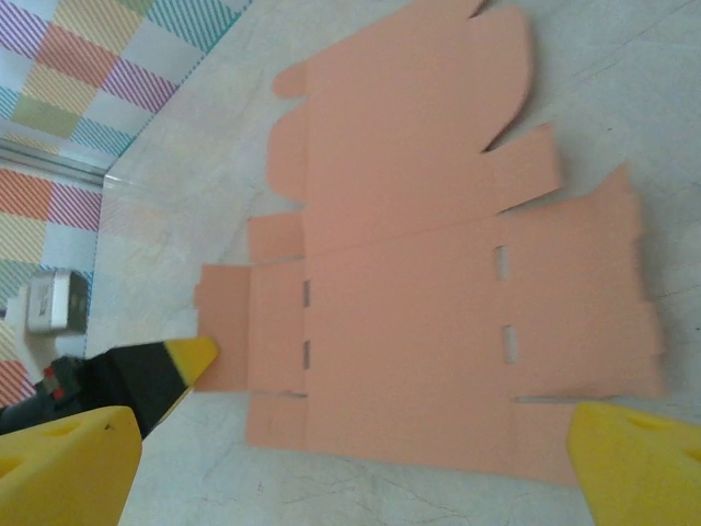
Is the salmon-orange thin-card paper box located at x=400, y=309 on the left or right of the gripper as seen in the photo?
Right.

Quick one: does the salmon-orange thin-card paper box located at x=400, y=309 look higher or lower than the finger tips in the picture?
Higher.

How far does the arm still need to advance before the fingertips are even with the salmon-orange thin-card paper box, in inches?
~7.0 in.

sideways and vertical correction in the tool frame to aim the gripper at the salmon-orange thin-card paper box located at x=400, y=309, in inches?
1.3 in to the right, 3.2 in down.

